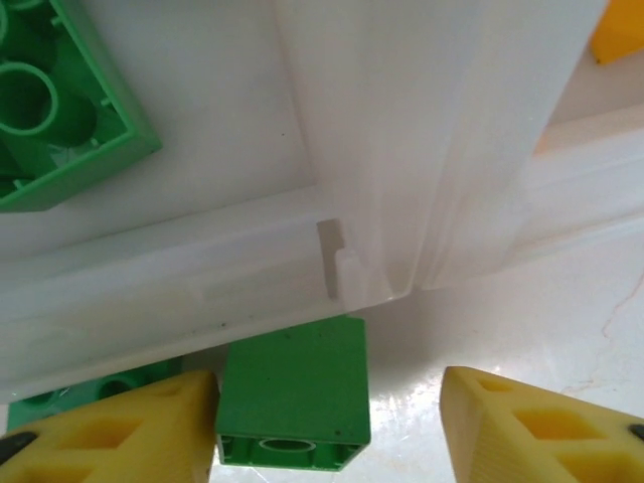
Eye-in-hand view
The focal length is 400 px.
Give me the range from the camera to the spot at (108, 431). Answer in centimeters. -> 7.2 centimeters
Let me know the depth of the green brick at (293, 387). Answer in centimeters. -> 8.3 centimeters
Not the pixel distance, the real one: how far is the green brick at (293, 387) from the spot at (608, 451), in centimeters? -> 5.4 centimeters
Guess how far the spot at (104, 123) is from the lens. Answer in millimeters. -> 88 millimeters
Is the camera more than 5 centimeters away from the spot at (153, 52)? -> Yes
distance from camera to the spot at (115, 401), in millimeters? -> 74 millimeters
